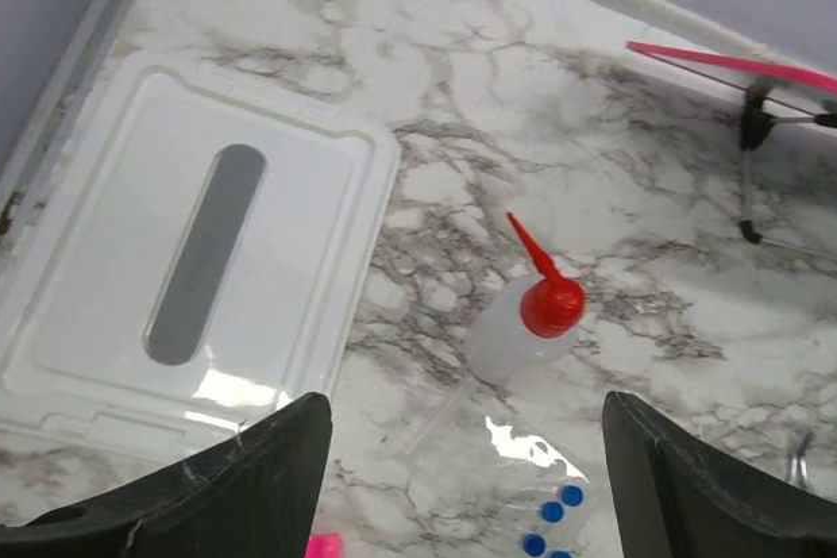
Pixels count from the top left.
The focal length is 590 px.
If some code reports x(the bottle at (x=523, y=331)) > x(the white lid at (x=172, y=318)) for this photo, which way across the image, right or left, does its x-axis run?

right

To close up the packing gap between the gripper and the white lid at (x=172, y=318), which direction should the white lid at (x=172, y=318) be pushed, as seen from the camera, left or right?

right

